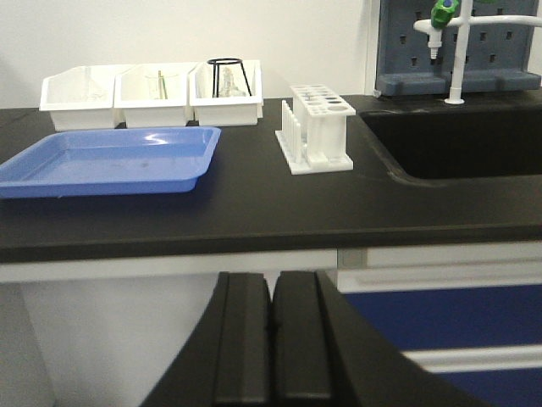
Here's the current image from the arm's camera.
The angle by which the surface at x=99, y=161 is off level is 1°.
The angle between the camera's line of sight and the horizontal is 27°.
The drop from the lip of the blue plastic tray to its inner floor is 0.030 meters.
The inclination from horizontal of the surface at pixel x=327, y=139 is 89°.
